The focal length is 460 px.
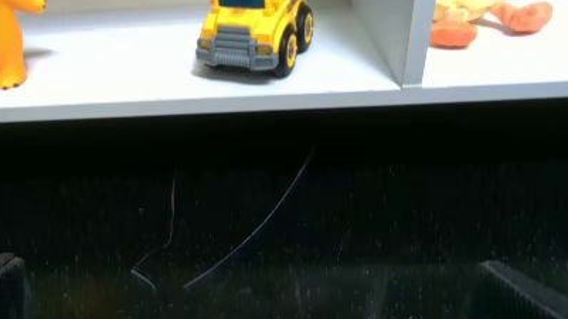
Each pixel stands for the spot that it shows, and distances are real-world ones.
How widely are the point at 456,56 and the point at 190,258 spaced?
0.761 feet

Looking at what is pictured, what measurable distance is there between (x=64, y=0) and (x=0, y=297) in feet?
1.416

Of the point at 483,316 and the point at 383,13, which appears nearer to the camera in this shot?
the point at 483,316

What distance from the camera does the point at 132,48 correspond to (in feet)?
1.173

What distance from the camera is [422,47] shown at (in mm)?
292

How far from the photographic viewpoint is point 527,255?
31.7cm

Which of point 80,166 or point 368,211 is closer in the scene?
point 368,211

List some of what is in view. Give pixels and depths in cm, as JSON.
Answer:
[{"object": "white shelf", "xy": [132, 84], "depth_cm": 30.6}, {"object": "toy truck", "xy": [257, 12], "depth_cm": 28.9}]

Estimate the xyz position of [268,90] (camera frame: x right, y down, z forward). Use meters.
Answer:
(-0.011, -0.045, 0.299)

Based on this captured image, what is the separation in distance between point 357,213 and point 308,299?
0.088 meters

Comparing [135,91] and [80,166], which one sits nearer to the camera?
[135,91]

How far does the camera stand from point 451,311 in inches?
11.01

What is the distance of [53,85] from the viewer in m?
0.305

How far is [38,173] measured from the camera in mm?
385

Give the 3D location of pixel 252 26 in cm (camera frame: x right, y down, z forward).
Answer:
(-2.0, -8.3, 28.5)

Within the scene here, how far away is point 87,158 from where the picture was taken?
404 millimetres

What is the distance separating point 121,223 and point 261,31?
0.175 metres

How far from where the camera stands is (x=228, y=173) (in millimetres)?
387
